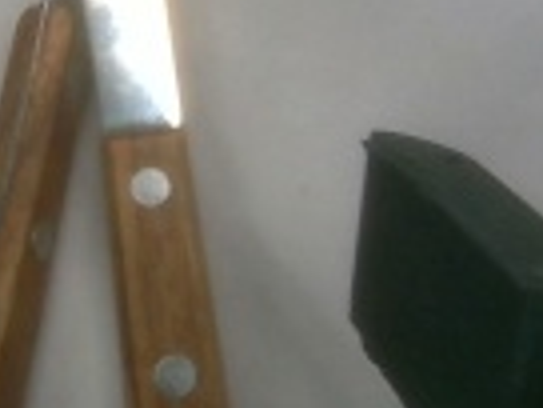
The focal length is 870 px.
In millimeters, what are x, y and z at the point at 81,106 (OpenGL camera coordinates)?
(-31, 16, -138)

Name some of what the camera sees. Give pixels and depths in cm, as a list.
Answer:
- knife [137,198]: 13.0 cm
- fork [17,258]: 12.6 cm

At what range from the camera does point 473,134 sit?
153mm

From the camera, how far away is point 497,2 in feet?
0.520

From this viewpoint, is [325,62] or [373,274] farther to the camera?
[325,62]

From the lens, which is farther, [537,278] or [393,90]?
[393,90]

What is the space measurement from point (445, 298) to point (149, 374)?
5.3 centimetres

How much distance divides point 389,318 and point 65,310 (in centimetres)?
6.1

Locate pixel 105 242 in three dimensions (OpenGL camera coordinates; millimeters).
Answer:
(-27, -6, -142)

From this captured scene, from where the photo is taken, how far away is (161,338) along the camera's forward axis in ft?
0.415

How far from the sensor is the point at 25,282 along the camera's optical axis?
0.128 m

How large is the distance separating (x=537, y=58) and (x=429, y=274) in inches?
3.13

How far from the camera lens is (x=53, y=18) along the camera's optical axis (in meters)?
0.135

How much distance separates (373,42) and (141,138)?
4.7cm

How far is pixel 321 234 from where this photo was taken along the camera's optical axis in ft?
0.480

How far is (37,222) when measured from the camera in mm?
130

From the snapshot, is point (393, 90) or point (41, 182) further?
point (393, 90)

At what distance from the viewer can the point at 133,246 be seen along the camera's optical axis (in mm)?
129
